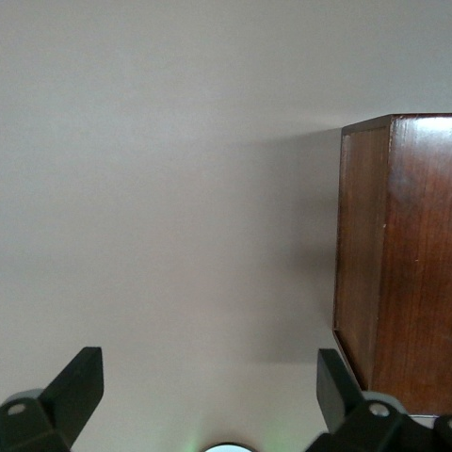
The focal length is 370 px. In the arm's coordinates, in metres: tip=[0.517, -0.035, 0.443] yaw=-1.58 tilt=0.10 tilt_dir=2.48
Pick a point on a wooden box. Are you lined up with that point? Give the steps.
Wooden box: pixel (433, 292)
Spot straight below the gripper: (243, 222)
Gap right in the picture ~ 0.214 m
Gap up in the picture ~ -0.048 m
Picture right, in the arm's axes = (cos(yaw), sin(yaw)) = (cos(-1.58), sin(-1.58)) = (-0.009, -1.000)
Picture up, in the arm's axes = (-sin(yaw), cos(yaw)) = (1.000, -0.009)
Move = gap right * picture right + gap up * picture up = 0.214 * (-0.009, -1.000) + (-0.048) * (1.000, -0.009) = (-0.050, -0.214) m
Target = tip + move = (0.517, -0.035) + (-0.050, -0.214) = (0.467, -0.249) m
Length of the move = sqrt((-0.050)**2 + (-0.214)**2) = 0.220 m
Lined up (within 0.02 m)? 0.220 >= 0.02, so no
